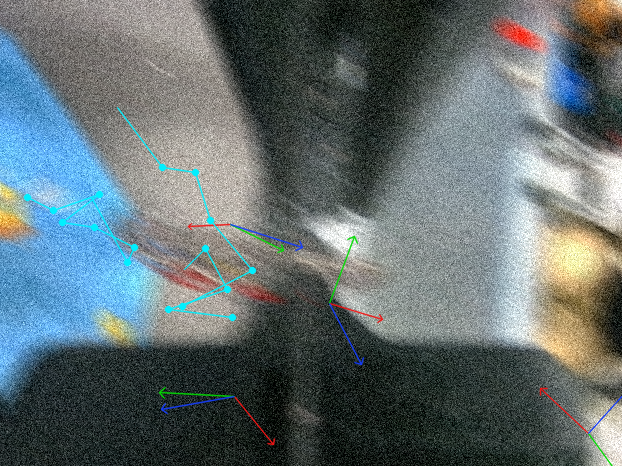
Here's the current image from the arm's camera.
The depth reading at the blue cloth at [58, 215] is twenty-five centimetres.
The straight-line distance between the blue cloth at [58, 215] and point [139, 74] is twelve centimetres.
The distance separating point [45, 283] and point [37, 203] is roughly five centimetres.
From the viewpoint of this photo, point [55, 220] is twenty-five centimetres away.
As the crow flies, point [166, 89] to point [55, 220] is thirteen centimetres.
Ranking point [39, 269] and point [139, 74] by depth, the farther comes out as point [139, 74].
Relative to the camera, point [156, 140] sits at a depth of twenty-nine centimetres.
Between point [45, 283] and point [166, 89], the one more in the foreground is point [45, 283].
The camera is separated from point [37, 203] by twenty-four centimetres.
